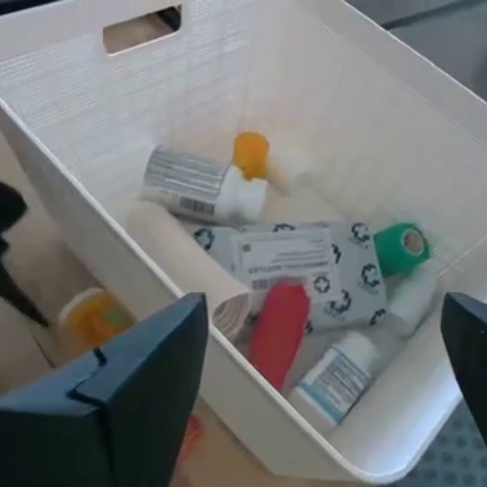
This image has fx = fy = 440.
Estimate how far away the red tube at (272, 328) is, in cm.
38.7
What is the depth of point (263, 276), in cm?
41.7
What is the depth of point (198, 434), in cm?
37.8
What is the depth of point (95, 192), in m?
0.450
